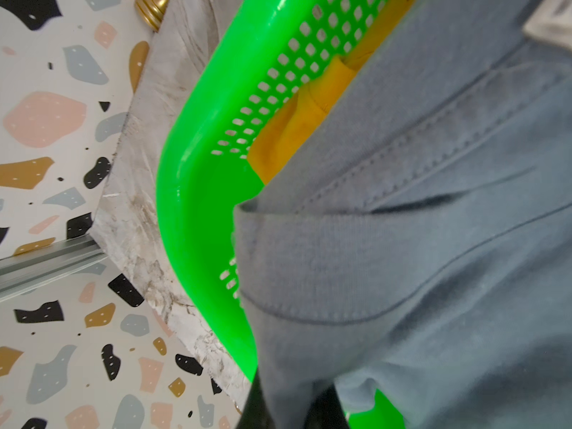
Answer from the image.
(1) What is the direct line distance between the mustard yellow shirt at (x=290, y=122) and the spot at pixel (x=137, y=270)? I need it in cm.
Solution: 31.7 centimetres
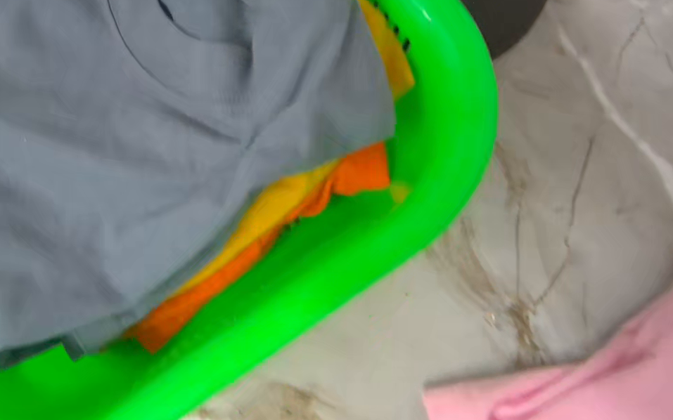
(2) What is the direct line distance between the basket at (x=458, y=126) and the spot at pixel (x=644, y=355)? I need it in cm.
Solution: 13.8 centimetres
